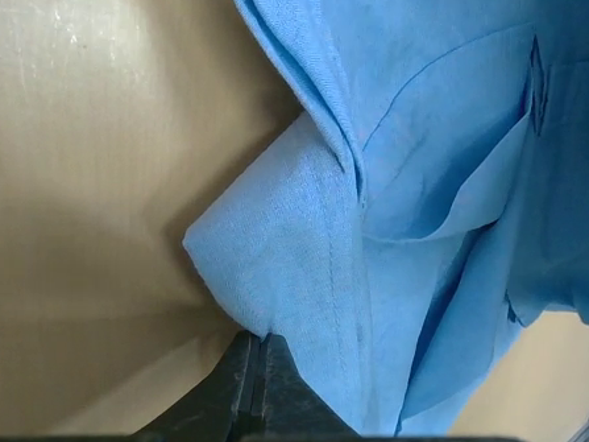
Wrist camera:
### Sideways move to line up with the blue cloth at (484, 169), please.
3.4 inches right

